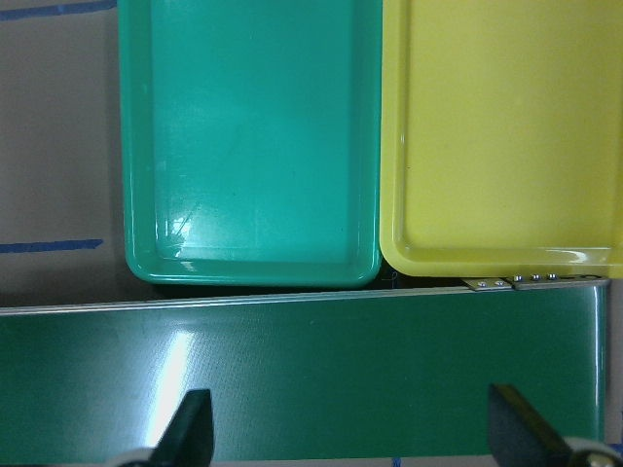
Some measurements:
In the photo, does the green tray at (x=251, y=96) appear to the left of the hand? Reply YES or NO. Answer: YES
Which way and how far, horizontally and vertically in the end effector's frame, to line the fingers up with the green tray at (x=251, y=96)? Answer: left 7.4 centimetres and up 16.0 centimetres
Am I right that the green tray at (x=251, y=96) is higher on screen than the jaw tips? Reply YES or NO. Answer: YES
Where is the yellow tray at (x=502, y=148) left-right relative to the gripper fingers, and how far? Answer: right 17.1 centimetres
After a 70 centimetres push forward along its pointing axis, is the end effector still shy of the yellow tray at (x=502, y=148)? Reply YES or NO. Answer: NO
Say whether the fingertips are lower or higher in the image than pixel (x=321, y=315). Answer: lower
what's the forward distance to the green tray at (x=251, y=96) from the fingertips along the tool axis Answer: roughly 30.8 centimetres
